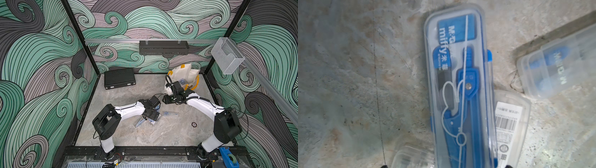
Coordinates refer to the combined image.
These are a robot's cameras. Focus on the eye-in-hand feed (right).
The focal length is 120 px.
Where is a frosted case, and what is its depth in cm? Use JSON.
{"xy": [565, 66], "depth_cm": 10.6}
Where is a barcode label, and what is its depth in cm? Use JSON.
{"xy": [508, 125], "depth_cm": 11.0}
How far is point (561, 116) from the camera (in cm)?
13.0
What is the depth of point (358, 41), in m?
0.112
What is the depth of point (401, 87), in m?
0.119
